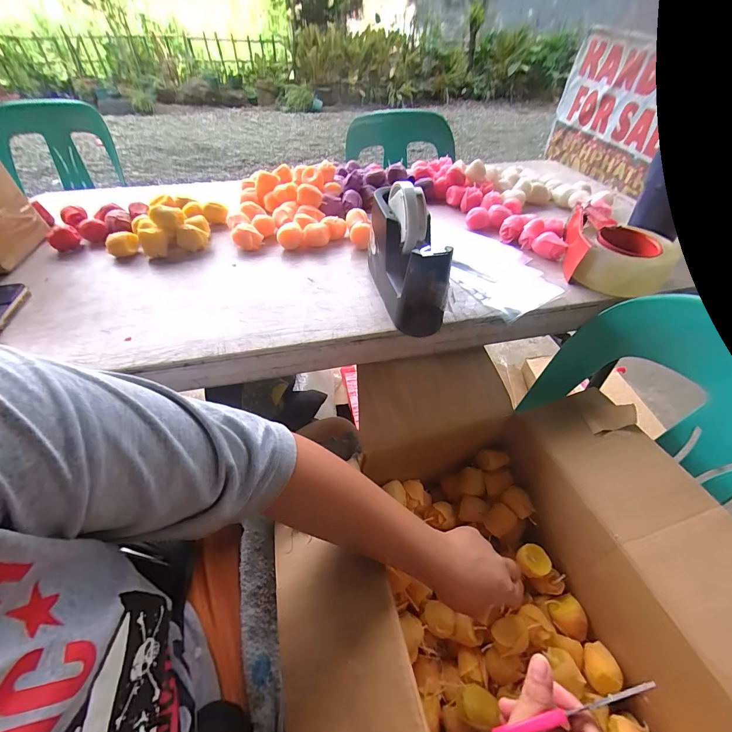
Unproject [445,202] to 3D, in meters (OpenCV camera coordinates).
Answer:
(0.161, -0.331, 0.725)

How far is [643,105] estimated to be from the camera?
168.4cm

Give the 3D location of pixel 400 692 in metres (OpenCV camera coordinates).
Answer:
(0.027, 0.261, 0.287)

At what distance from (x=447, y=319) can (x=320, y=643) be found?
0.363 metres

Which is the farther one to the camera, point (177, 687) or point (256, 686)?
point (256, 686)

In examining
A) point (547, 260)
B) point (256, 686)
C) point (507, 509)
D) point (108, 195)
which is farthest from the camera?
point (108, 195)

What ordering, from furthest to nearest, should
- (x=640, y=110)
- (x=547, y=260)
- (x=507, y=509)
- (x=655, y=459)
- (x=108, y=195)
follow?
(x=640, y=110) → (x=108, y=195) → (x=547, y=260) → (x=507, y=509) → (x=655, y=459)

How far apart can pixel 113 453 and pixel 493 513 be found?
458mm

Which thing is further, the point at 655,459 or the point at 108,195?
the point at 108,195

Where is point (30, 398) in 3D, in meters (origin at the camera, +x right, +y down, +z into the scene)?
(-0.155, 0.015, 0.166)

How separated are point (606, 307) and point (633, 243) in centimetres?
11.2

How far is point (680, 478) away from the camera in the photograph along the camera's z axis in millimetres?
403

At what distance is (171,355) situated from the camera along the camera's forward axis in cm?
39.7

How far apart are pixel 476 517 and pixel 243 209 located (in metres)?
0.592

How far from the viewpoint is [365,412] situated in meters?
0.452

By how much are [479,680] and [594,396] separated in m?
0.374

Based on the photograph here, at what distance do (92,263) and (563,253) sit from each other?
70.2 centimetres

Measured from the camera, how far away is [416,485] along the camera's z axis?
0.529 m

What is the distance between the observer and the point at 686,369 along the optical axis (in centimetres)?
44.3

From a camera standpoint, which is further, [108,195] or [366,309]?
[108,195]

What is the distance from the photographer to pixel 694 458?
444 millimetres

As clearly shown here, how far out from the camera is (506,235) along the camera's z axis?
589 millimetres

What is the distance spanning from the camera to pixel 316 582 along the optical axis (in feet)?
1.169
